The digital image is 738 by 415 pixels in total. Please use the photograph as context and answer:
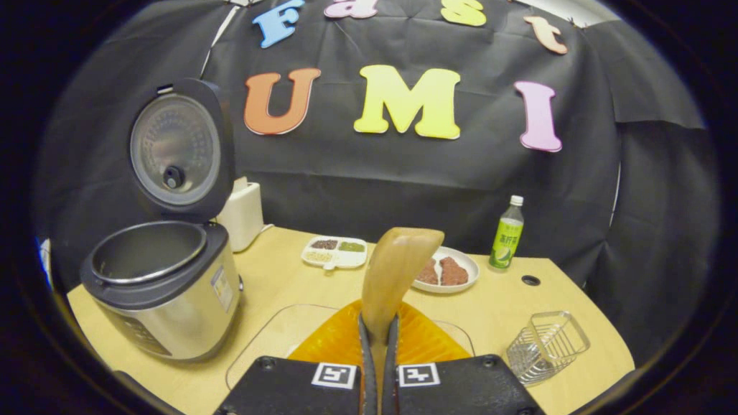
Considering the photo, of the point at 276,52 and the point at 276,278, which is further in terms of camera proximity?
the point at 276,52

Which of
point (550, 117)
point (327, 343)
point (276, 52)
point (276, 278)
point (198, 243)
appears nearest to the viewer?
point (327, 343)

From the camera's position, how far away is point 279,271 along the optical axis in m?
0.466

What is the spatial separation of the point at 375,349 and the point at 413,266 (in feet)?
0.164

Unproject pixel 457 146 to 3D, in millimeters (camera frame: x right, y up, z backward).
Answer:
(295, 233, -710)

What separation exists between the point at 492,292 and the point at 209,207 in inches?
21.82

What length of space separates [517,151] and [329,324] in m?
0.841

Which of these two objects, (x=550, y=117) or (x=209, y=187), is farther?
(x=550, y=117)

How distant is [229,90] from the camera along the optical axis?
0.718m

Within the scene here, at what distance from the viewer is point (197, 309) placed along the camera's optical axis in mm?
166

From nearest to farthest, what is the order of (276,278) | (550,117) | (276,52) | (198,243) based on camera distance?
(198,243), (276,278), (550,117), (276,52)

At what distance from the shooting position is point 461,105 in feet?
2.231

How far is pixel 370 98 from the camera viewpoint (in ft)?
2.329

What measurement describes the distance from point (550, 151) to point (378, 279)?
907 millimetres

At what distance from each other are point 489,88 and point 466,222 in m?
0.565

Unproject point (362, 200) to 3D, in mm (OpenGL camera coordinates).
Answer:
(-20, 26, -773)

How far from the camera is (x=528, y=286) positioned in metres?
0.427

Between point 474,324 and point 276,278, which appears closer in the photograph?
point 474,324

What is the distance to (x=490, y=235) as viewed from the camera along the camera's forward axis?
0.752m

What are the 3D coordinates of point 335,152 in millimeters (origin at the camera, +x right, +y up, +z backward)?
(-111, 208, -751)

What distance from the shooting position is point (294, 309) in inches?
13.60

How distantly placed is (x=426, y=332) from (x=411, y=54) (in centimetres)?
90.4

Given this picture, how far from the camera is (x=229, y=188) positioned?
11.16 inches
